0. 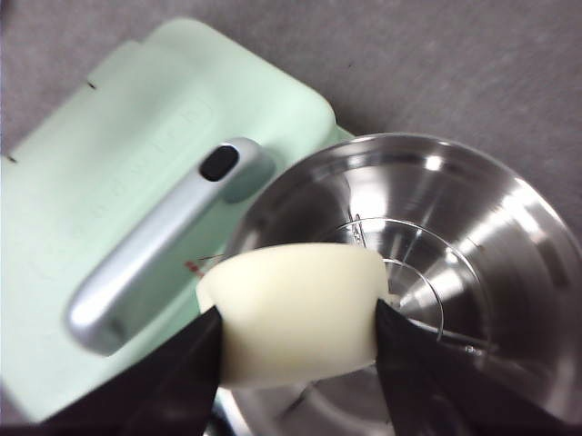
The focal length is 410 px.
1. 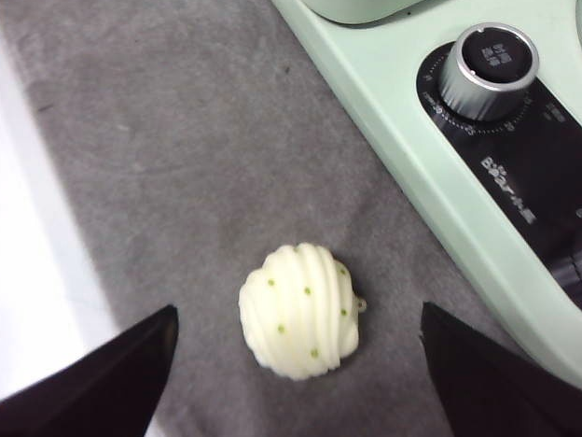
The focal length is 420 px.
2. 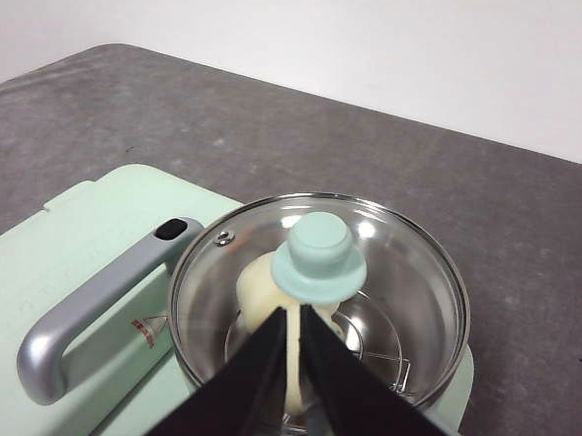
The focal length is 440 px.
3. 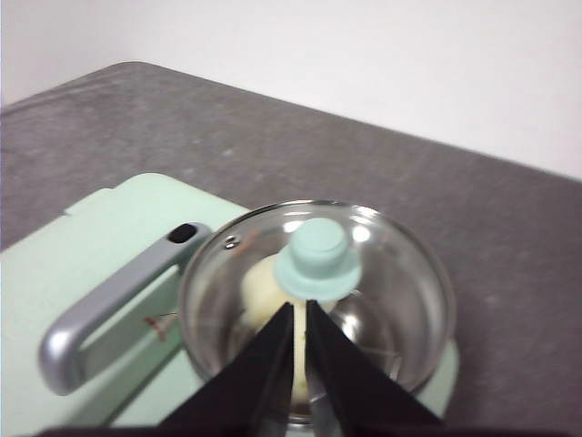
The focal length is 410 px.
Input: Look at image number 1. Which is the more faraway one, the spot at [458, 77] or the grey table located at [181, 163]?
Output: The more distant is the grey table located at [181, 163].
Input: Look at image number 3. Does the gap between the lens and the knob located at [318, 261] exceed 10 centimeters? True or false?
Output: True
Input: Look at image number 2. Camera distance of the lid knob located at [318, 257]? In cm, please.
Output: Looks like 20.4 centimeters.
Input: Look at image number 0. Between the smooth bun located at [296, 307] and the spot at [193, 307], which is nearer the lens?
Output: It's the smooth bun located at [296, 307].
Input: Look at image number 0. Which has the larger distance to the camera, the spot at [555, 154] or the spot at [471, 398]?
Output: The spot at [555, 154] is deeper.
